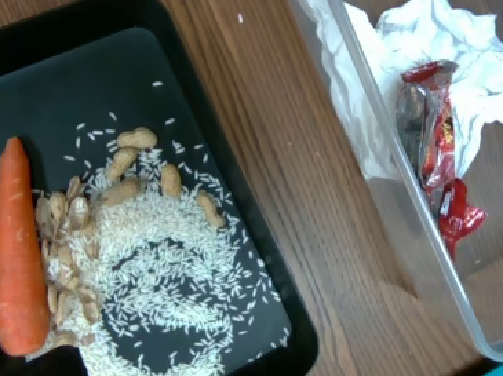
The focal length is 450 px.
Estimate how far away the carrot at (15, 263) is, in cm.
27.9
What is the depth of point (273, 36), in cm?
32.2
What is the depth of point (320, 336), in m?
0.344
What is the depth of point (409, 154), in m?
0.303
